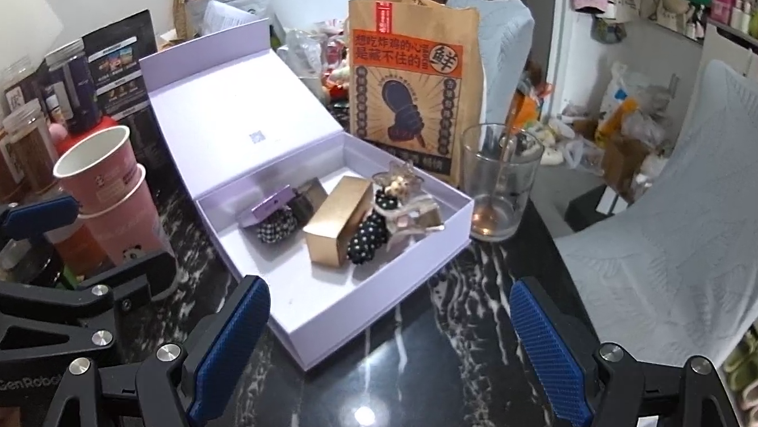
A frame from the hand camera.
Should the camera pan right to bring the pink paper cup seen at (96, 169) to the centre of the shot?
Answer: no
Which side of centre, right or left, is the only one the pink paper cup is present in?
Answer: left
